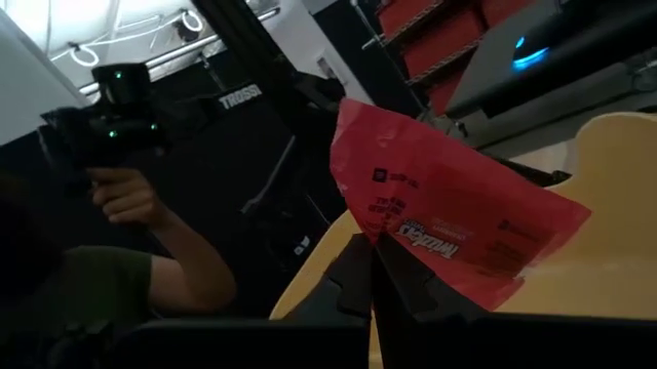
Question: Where along the depth axis is the flat red packet near (452, 219), counting from the camera? I need it in cm. Just the number.
Answer: 10.7

Question: i need the depth for the spot at (393, 99)
I need it in cm. Just the number.
Answer: 246.1

Question: Estimate how far from the lens the spot at (588, 152) is. I need it in cm. Just the number.
Answer: 22.7

Question: How far away from the viewer does the spot at (6, 107) sit? I need it in cm. Just the number.
Answer: 197.1

